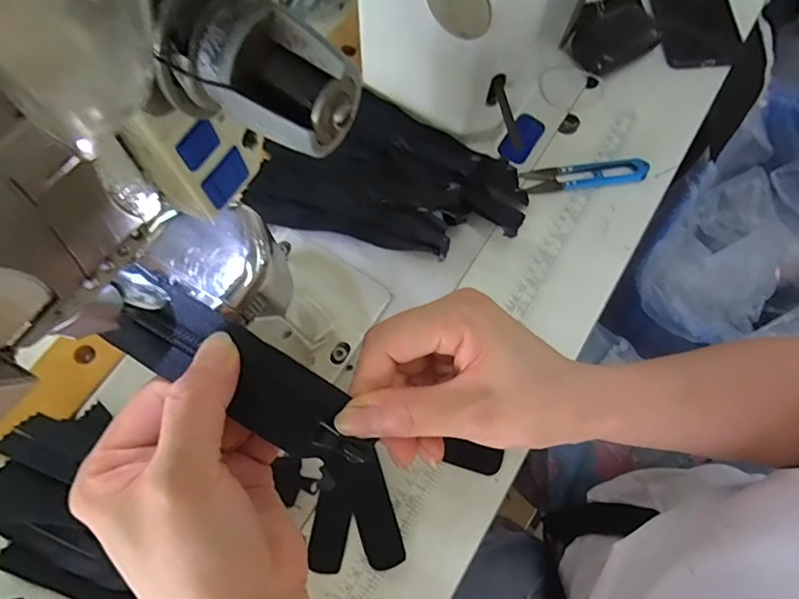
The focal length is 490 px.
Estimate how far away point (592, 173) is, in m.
0.448
